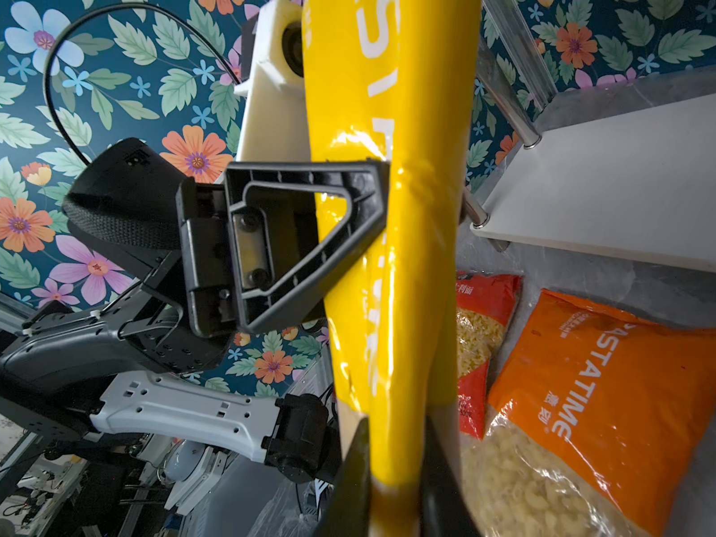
What's the depth to the orange curly-pasta bag located at (594, 381)? (Unit: cm)
=> 24 cm.
What's the distance from my viewpoint to the spot at pixel (513, 99)? (Unit: cm)
=> 43 cm.
Between the orange curly-pasta bag located at (594, 381) and the spot at pixel (598, 449), what's the distance? (Unit: cm)
=> 5 cm.
